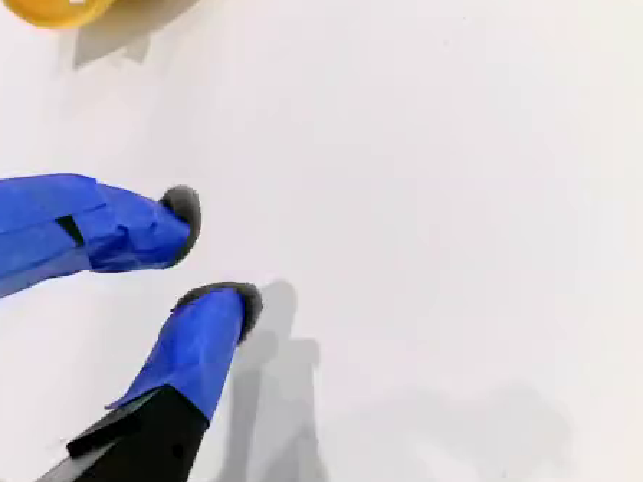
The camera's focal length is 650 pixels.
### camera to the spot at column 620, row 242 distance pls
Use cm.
12

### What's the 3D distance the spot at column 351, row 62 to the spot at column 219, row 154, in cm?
5

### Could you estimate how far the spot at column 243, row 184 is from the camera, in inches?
8

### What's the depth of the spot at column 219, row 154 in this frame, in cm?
20

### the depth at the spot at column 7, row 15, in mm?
371

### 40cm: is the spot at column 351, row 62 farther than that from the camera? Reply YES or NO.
NO.

